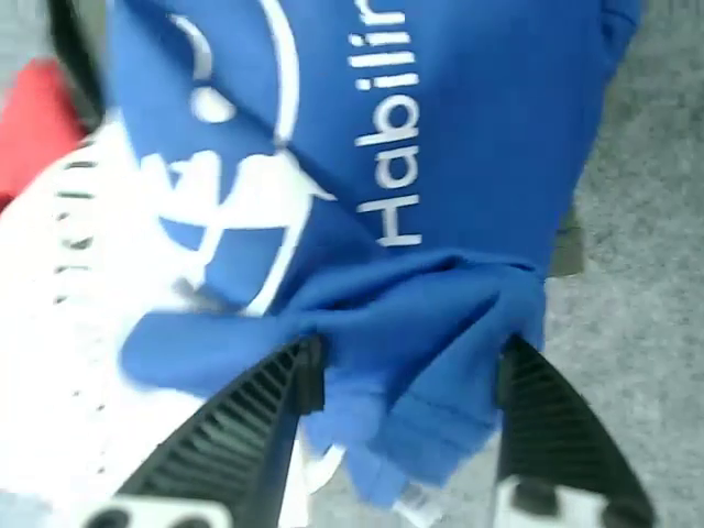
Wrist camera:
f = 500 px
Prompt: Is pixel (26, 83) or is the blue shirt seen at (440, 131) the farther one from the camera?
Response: Pixel (26, 83) is further.

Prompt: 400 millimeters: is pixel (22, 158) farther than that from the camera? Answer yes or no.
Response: No

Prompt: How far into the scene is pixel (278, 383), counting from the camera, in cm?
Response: Pixel (278, 383) sits about 11.2 centimeters away.

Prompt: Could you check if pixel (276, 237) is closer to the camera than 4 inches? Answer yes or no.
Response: No

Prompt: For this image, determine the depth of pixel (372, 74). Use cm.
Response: Looks like 14.0 centimeters.

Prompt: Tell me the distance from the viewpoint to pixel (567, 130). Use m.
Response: Around 0.156 meters.

